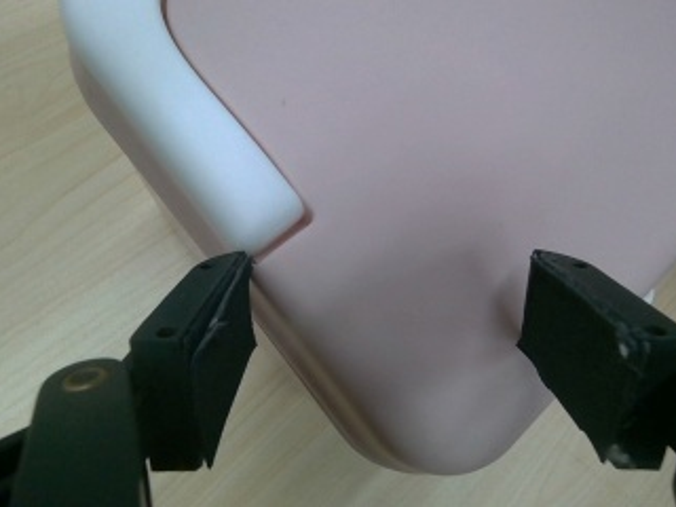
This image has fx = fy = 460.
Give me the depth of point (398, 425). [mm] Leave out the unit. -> 98
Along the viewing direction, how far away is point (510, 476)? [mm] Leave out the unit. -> 257
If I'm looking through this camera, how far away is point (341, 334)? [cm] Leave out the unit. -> 9.9
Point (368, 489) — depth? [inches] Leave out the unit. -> 9.4
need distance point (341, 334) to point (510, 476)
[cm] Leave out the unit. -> 21.5
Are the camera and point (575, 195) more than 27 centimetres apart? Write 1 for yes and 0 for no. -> 0
